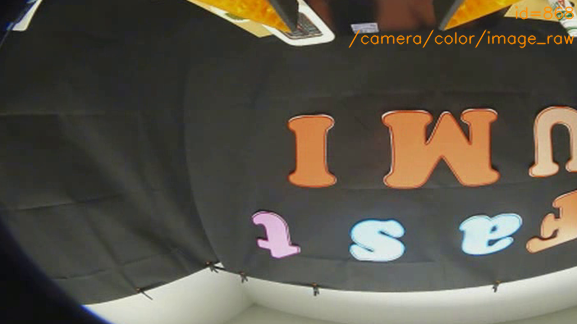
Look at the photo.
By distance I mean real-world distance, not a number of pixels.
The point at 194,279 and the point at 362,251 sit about 38.6 inches from each other.
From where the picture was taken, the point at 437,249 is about 33.7 inches away.
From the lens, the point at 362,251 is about 38.1 inches away.
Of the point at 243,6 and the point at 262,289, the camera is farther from the point at 262,289.
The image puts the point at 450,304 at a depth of 41.1 inches.
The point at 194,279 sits 51.9 inches from the camera.
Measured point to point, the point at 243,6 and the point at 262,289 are 66.4 inches apart.
